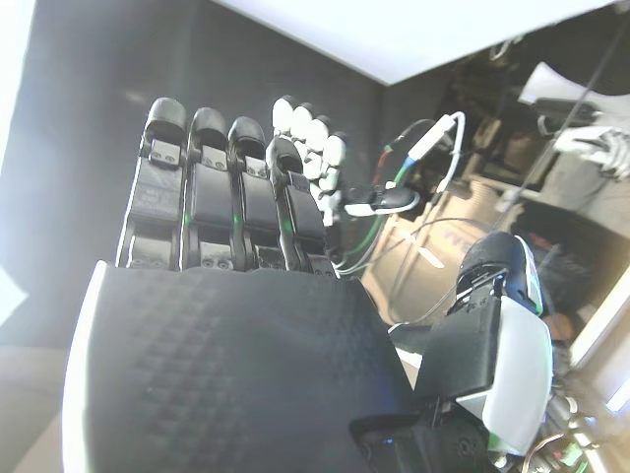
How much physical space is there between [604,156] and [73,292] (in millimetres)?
1464

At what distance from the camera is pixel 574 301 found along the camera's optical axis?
51.40 inches

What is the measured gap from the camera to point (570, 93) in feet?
2.466

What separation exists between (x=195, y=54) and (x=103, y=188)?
1.241 feet

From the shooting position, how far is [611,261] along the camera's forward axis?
3.900 ft

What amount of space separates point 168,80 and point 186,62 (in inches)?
2.22

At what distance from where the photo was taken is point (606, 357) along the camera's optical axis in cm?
42.9

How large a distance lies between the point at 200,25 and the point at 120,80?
0.689 ft

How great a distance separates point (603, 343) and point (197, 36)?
941 millimetres

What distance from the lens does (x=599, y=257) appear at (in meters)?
1.215

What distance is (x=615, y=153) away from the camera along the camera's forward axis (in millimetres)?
834

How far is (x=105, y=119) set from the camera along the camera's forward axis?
0.709 meters

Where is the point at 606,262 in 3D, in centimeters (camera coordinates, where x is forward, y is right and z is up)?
(120.0, 105.7, -1.0)

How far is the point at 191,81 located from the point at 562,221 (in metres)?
1.442

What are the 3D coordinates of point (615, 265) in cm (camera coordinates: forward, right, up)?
(118.0, 107.5, -2.0)

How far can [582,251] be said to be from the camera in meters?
1.261

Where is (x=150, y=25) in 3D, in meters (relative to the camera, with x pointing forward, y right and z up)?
(0.664, -0.365, 0.490)

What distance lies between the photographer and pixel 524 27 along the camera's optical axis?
0.316m
